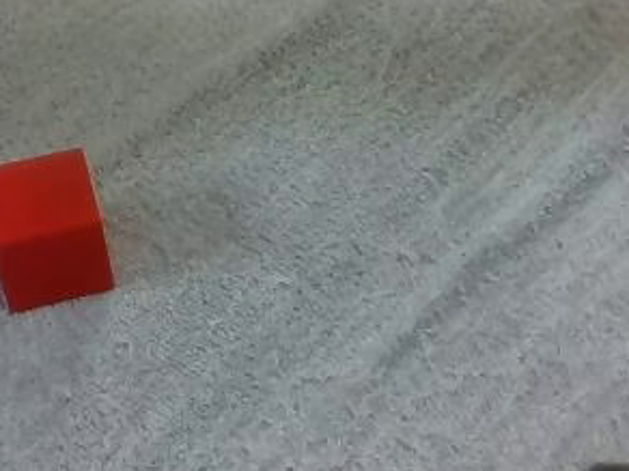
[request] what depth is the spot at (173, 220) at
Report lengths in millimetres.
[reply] 511 mm.
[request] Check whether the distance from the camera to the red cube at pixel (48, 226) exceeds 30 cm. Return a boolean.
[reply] True
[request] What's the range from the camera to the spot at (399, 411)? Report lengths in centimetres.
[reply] 44.7 cm.
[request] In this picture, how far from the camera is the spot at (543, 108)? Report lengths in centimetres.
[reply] 54.3 cm.
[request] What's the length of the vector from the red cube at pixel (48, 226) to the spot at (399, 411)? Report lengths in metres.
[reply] 0.138 m.
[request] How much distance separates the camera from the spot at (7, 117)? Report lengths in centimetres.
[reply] 55.5 cm.
